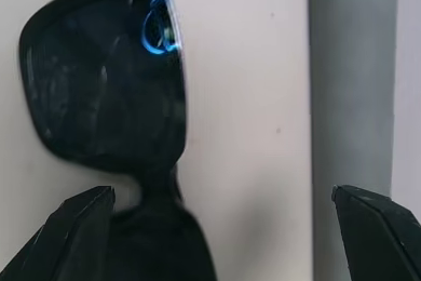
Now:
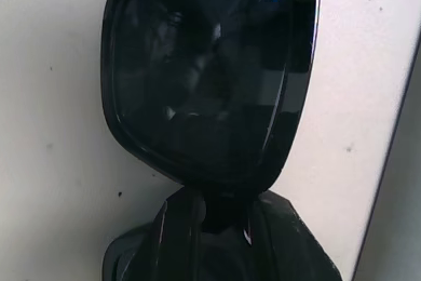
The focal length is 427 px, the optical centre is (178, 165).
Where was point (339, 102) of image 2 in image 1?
[259, 93]
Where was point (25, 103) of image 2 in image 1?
[12, 134]
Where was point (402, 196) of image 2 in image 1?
[326, 157]
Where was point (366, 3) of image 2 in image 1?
[260, 15]
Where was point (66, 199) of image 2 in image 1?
[56, 208]
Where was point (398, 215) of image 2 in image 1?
[328, 174]
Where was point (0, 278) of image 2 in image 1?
out of view
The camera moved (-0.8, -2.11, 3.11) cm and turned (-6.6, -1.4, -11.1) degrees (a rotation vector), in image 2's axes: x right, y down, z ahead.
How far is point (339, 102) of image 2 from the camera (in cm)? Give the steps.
Match in image 1: (259, 93)
Lens distortion: small
With the camera's turn undone = (259, 93) rotated by (6.6, 1.4, 11.1) degrees = (290, 60)
Shift in x = 290 - 339 = -49 px
Pixels from centre = 290 - 178 = 112 px
Depth = (focal length × move right - pixels from centre × move ahead) / shift = (427 × (-0.8) - 112 × 3.11) / (-49) = (-341.6 - 348.32) / (-49) = -689.92 / (-49) = 14.1 cm
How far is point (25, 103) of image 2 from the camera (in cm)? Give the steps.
Match in image 1: (12, 134)
Lens distortion: small
With the camera's turn undone = (12, 134) rotated by (6.6, 1.4, 11.1) degrees = (35, 54)
Shift in y = 54 - 103 = -49 px
Pixels from centre = 54 - 165 = -111 px
Depth = (focal length × move down - pixels from centre × move ahead) / shift = (427 × (-2.11) - (-111) × 3.11) / (-49) = (-900.97 - (-345.21)) / (-49) = -555.76 / (-49) = 11.3 cm
